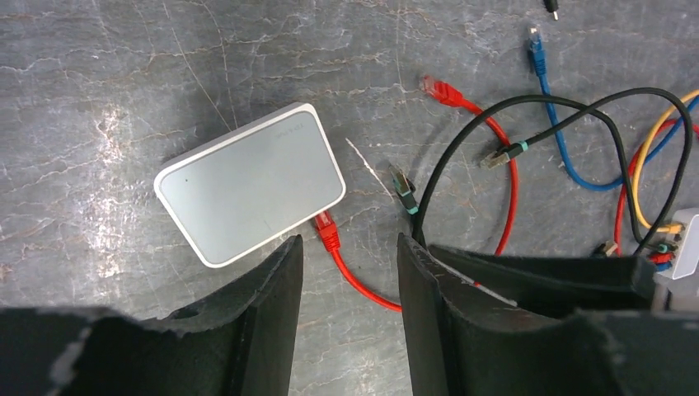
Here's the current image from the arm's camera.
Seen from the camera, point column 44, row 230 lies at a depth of 20 centimetres.
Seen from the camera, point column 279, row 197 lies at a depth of 23 centimetres.
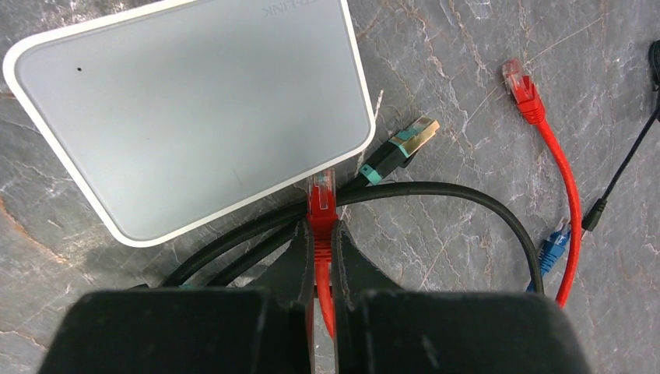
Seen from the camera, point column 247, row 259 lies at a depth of 15 centimetres.
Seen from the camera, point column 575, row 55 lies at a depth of 20 centimetres.
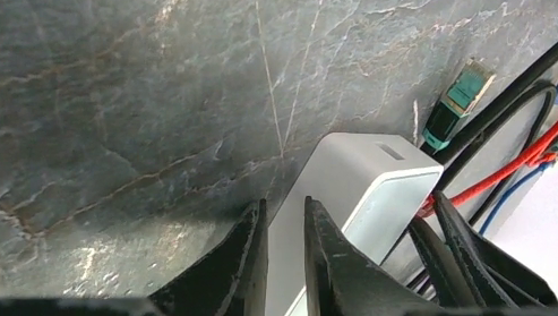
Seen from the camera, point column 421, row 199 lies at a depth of 20 centimetres.
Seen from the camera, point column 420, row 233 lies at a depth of 23 centimetres.
